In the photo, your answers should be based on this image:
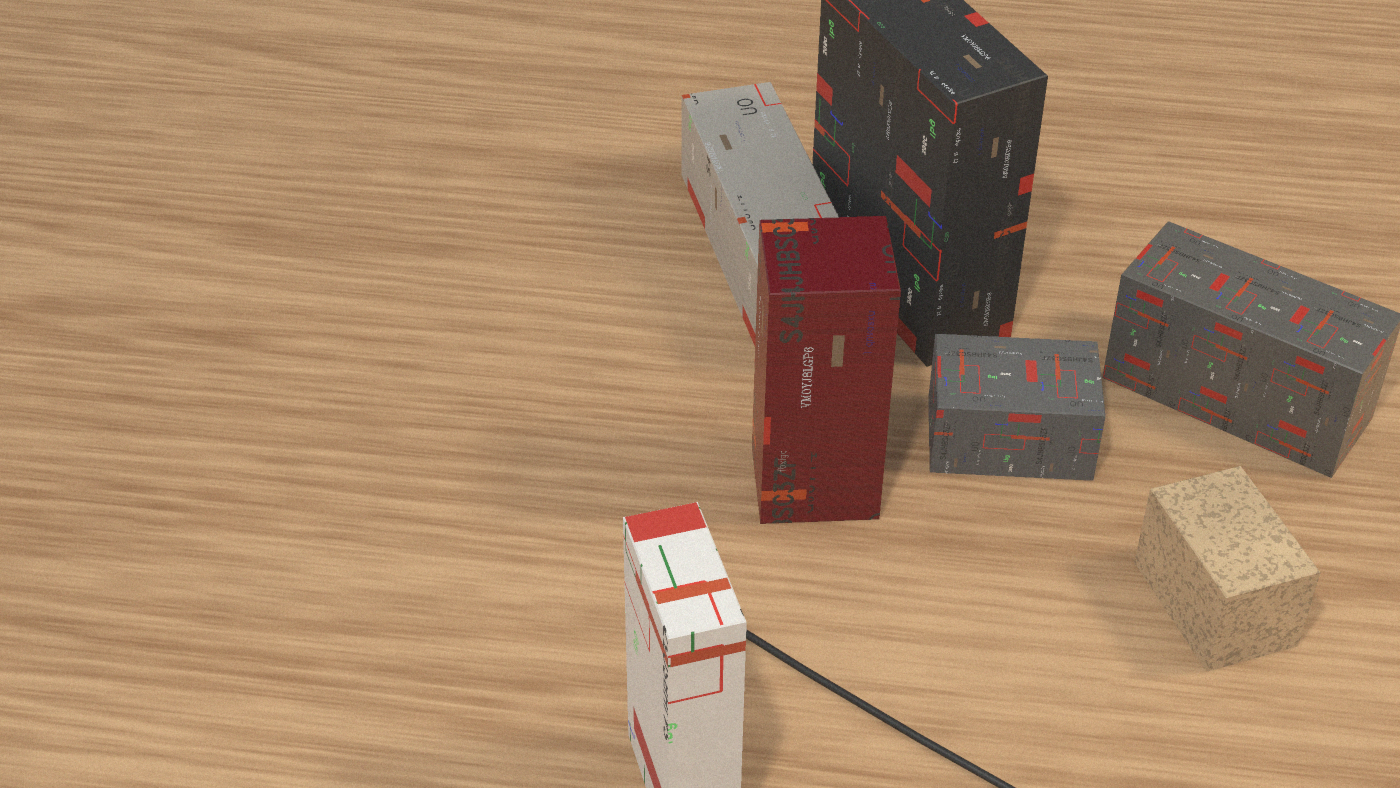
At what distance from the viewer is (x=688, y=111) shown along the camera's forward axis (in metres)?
1.469

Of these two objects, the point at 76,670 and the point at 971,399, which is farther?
the point at 971,399

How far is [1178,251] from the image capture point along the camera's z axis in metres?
1.330

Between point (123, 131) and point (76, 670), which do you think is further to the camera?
point (123, 131)

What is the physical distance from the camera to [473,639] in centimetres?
120.9

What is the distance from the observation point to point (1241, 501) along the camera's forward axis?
120.4 cm

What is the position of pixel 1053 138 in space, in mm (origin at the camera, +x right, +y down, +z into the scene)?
(261, -189, 1566)

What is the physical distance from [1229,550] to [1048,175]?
17.10 inches

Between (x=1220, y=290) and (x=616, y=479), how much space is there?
0.389 meters

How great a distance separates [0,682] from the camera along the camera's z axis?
3.883 ft

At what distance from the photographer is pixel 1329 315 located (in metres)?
1.286

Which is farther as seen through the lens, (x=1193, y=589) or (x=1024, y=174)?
(x=1024, y=174)

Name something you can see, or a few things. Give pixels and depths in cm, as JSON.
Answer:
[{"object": "box", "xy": [1225, 568], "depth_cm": 116.7}]

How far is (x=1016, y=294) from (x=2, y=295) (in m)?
0.677

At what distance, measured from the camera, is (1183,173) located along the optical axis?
1536mm

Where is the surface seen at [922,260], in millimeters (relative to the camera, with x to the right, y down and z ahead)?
(140, -84, 1338)

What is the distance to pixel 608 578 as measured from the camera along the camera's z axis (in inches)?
48.97

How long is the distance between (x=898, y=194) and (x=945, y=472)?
7.05 inches
